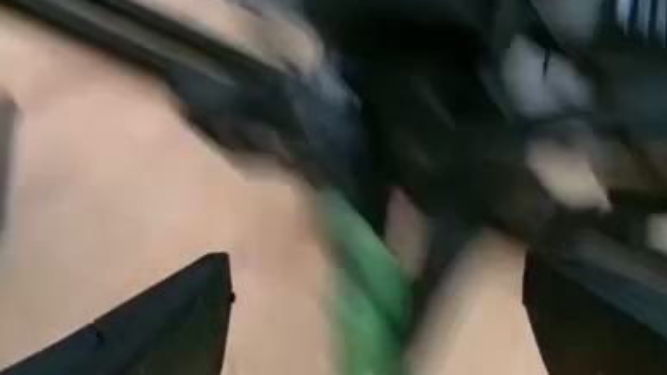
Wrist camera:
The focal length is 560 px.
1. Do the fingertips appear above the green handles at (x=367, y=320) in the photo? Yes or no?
Yes
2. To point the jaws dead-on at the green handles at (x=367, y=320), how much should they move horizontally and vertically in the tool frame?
Right by 0.1 inches and down by 1.6 inches
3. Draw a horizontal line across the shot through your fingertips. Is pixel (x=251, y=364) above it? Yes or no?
No
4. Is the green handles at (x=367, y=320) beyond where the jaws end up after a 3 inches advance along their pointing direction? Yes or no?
No
